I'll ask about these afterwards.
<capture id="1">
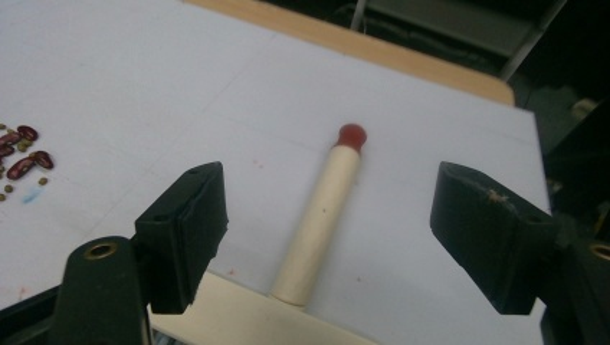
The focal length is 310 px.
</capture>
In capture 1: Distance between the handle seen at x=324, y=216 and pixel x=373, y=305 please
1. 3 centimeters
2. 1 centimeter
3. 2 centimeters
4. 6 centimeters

4

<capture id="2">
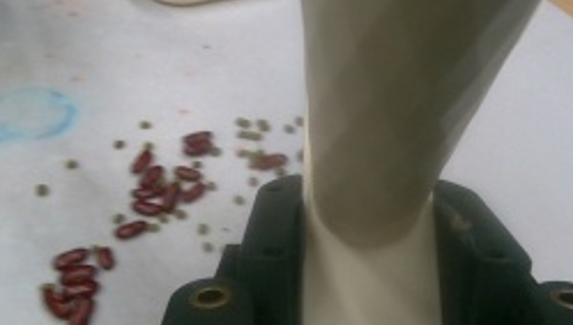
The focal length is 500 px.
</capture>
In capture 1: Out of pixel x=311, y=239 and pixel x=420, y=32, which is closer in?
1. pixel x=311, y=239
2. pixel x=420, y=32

1

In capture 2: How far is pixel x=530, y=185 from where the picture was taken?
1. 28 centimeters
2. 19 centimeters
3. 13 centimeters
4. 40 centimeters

1

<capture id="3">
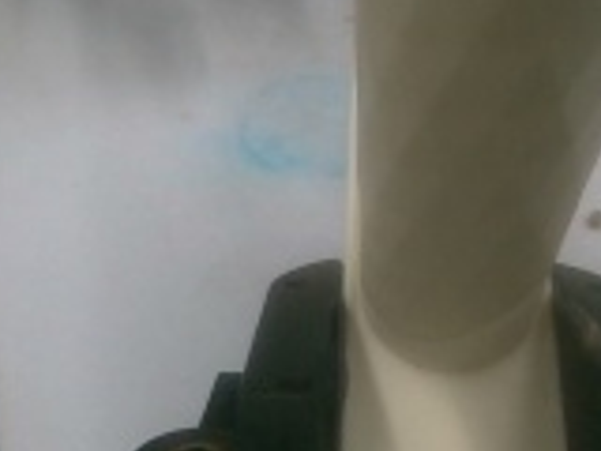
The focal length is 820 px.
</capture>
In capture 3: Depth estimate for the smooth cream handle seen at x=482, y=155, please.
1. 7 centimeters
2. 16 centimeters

1

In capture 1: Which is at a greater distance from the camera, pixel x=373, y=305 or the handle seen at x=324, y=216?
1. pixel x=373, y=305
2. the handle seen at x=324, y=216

2

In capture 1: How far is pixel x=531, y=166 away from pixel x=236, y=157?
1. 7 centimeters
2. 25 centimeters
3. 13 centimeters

2

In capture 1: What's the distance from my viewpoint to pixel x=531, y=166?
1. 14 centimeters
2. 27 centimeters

2

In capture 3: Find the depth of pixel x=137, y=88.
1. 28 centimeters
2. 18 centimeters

1

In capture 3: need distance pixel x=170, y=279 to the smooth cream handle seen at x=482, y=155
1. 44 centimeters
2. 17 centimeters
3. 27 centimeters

2

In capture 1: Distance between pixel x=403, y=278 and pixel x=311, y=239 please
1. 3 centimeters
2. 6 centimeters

2

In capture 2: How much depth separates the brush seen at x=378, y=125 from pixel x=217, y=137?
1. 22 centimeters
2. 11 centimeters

1

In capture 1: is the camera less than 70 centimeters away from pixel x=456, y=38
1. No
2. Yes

1

